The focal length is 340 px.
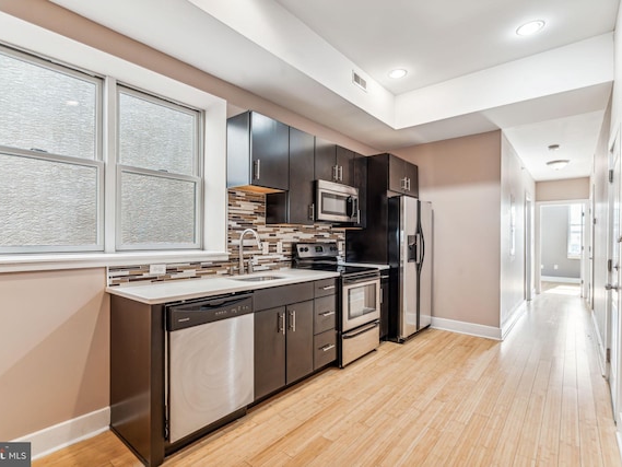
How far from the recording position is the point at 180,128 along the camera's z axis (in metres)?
2.92

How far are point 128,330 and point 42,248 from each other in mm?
778

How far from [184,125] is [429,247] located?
3346 mm

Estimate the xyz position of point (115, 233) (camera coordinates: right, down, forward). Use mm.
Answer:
(-1414, 1, 2410)

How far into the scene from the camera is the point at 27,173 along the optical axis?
205 centimetres

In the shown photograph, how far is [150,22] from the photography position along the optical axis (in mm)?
2115

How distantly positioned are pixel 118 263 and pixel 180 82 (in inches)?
56.2

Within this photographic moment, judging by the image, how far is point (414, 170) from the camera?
4688 mm

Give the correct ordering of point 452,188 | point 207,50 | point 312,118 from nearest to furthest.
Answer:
point 207,50 < point 312,118 < point 452,188

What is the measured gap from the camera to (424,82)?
3765 mm

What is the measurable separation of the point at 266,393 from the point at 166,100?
2455 mm

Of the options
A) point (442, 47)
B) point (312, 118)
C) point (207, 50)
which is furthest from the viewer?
point (312, 118)

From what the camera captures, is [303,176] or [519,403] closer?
[519,403]

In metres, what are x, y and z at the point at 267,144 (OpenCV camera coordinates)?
(-0.38, -0.76, 2.88)

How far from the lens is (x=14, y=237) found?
78.8 inches

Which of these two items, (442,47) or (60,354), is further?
(442,47)

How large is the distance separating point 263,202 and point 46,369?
2053 millimetres

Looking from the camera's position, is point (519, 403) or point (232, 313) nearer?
point (232, 313)

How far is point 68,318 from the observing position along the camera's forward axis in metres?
2.02

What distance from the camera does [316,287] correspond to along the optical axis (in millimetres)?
2933

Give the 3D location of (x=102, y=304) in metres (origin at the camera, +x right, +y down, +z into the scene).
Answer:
(-1.36, 0.46, 2.17)

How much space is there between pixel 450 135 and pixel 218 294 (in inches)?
144

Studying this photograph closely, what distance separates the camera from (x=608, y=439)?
2128mm
